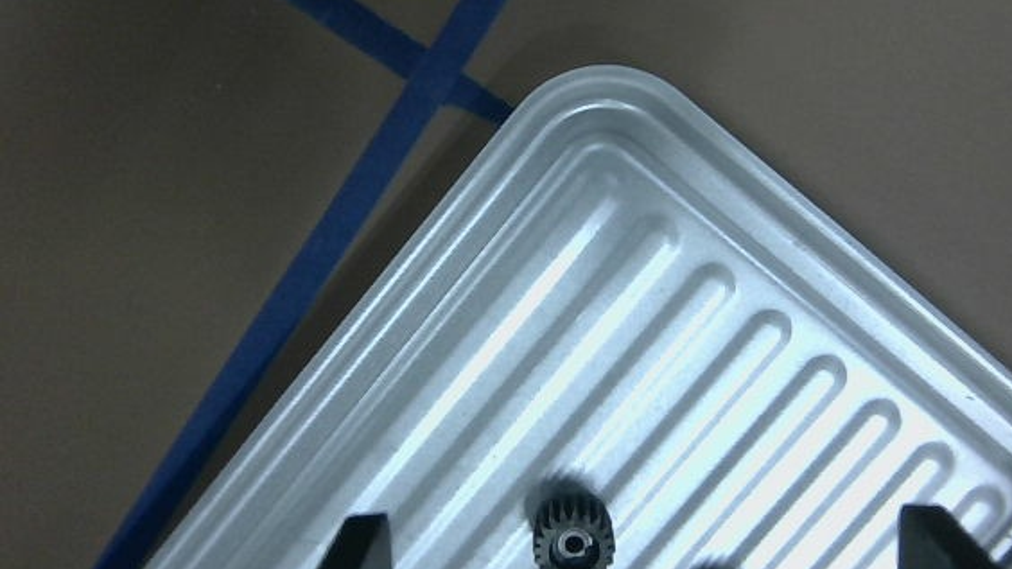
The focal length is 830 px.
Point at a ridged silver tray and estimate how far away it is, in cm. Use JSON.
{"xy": [623, 313], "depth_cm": 22.1}
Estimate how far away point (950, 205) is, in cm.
22.4
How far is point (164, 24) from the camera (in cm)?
20.9
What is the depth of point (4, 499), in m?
0.22
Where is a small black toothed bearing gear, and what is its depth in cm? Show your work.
Position in the image: (571, 523)
Opposite edges: (533, 539), (612, 539)
Size in pixels = 612 - 533 = 79 px
Real size ≈ 2.1 cm
Distance from the camera = focal length · real size / size in pixels = 830 · 2.1 / 79 = 22.1 cm
